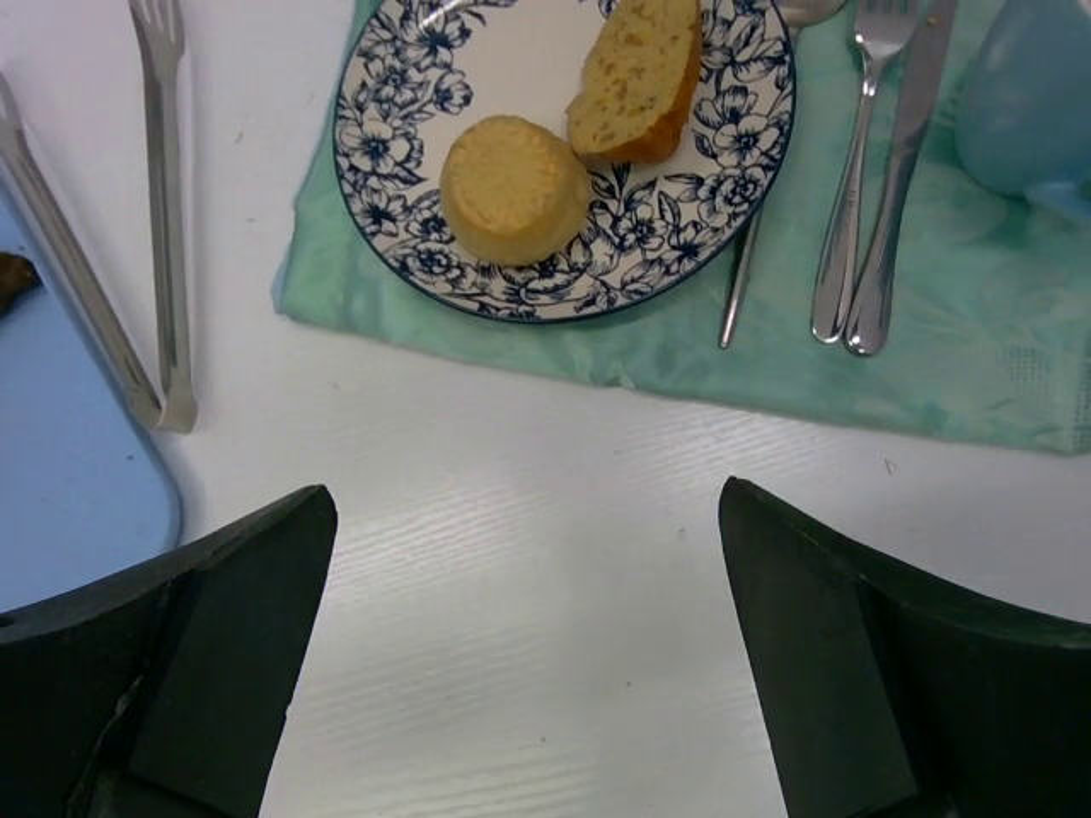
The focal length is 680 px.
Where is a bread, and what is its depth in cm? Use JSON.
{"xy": [513, 183], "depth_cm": 27.8}
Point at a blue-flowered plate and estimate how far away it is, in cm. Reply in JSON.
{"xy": [437, 67], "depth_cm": 33.7}
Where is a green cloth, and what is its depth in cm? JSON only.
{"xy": [982, 362], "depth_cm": 27.8}
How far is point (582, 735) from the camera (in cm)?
27.8
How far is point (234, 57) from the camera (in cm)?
37.1
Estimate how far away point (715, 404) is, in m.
0.296
